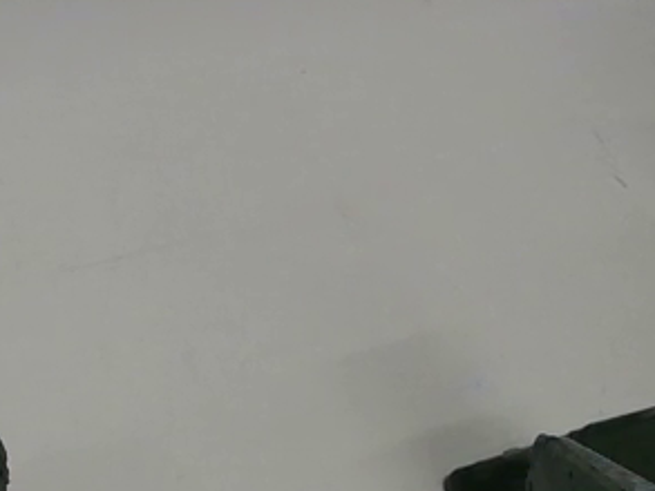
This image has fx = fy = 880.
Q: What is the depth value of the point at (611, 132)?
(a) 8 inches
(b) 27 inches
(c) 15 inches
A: (b) 27 inches
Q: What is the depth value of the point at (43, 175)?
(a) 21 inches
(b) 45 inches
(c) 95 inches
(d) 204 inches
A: (a) 21 inches
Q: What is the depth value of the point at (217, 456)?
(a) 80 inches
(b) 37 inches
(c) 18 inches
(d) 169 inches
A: (c) 18 inches
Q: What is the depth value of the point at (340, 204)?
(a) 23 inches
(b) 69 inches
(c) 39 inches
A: (a) 23 inches
